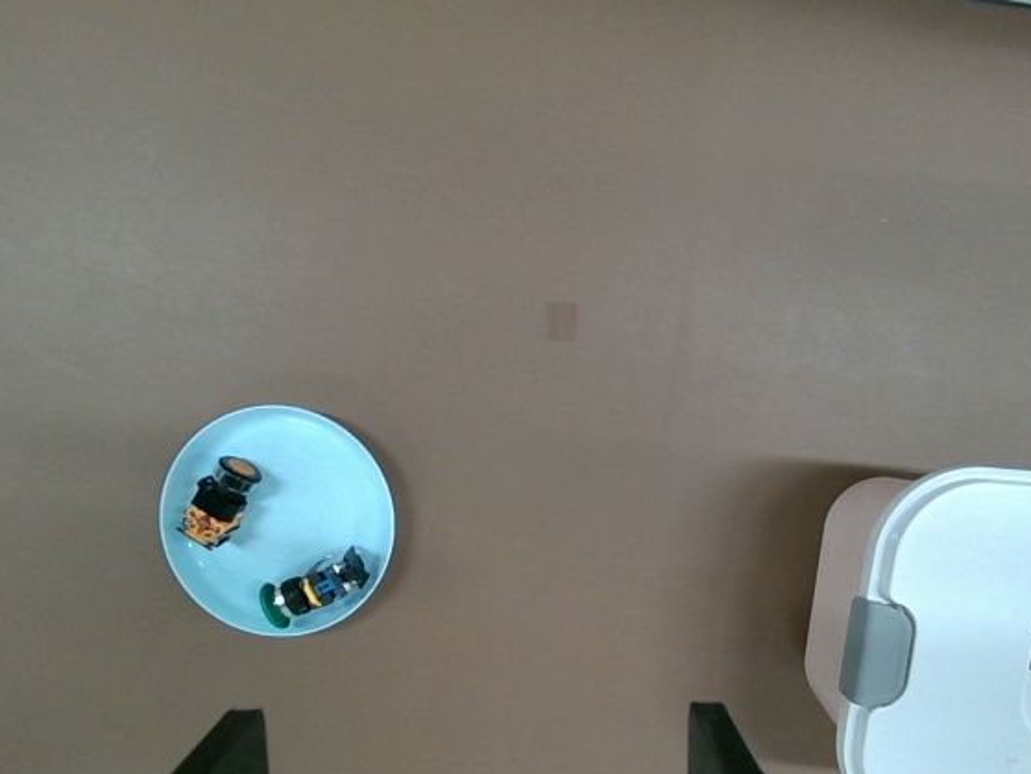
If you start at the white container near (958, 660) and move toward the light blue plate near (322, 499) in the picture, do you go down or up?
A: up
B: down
A
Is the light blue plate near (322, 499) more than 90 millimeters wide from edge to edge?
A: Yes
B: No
A
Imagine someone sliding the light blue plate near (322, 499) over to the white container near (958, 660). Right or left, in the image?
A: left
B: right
B
